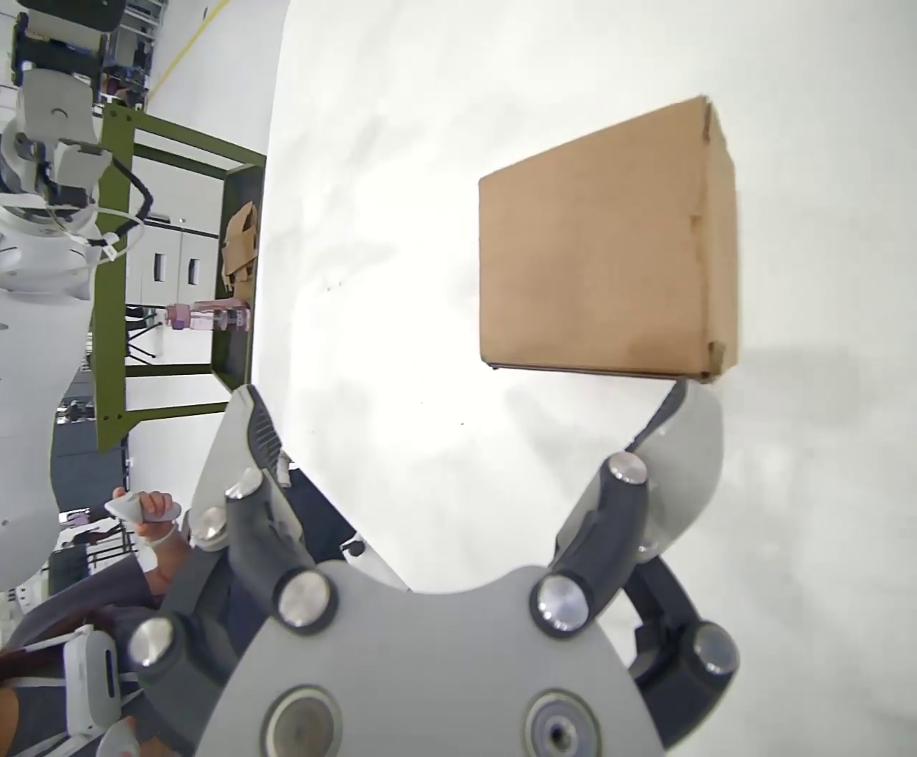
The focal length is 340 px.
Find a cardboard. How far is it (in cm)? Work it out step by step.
Pixel: (610, 237)
Edges: (608, 128), (609, 372)
Size in pixels = √((609 - 608)² + (372 - 128)²) = 244 px
Real size ≈ 8.2 cm
Depth = focal length · real size / size in pixels = 340 · 8.2 / 244 = 11.4 cm
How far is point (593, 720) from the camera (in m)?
0.045
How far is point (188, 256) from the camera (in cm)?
133.1
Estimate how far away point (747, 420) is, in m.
0.148
